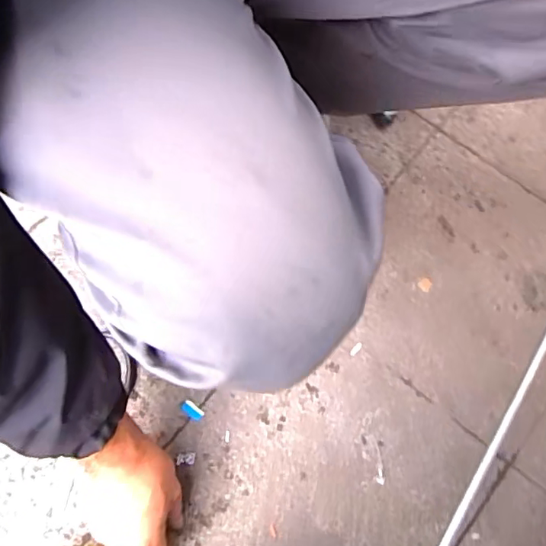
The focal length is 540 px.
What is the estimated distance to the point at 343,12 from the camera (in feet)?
1.358

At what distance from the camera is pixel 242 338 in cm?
25.3

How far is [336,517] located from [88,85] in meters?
0.497

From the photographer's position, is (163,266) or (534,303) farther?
(534,303)

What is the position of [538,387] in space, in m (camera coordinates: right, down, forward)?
(0.308, 0.132, 0.623)

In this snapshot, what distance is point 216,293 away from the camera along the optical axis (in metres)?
0.246

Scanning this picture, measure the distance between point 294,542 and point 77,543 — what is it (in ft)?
0.745

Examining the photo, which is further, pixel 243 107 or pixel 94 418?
pixel 94 418

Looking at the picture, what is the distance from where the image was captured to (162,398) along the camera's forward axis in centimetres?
60.7

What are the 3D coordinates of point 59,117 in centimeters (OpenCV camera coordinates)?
(-10.2, -7.4, 25.6)

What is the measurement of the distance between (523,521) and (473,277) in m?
0.277

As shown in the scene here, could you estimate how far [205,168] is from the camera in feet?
0.812

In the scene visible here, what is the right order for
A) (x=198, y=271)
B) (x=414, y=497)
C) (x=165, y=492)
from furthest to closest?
1. (x=414, y=497)
2. (x=165, y=492)
3. (x=198, y=271)

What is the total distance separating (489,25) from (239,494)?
0.493 meters

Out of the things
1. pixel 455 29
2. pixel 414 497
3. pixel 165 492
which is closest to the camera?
pixel 455 29

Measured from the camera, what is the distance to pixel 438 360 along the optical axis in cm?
63.1

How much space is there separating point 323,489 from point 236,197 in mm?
435

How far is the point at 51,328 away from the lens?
0.351m

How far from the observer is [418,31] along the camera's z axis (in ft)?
1.389

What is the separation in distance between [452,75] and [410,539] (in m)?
0.459

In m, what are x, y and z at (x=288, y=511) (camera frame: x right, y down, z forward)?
(0.017, 0.254, 0.574)

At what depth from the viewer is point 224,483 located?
581 mm

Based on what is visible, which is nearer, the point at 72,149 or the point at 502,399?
the point at 72,149
